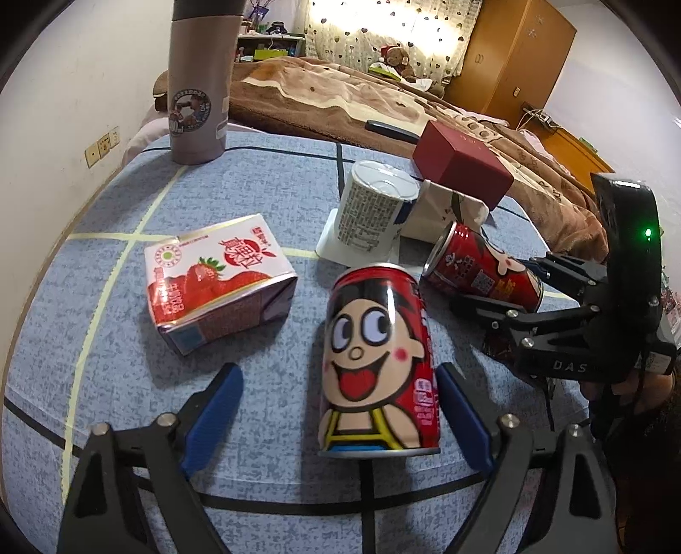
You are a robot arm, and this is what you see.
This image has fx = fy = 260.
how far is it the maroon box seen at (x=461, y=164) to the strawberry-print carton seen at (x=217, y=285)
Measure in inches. 10.5 in
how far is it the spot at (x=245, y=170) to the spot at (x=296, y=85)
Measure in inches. 23.0 in
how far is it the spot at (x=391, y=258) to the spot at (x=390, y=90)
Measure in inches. 43.3 in
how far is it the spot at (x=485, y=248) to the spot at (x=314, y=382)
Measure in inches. 5.3 in
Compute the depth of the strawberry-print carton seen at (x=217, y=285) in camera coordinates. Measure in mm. 108 mm
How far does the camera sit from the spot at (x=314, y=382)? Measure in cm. 12.8 cm
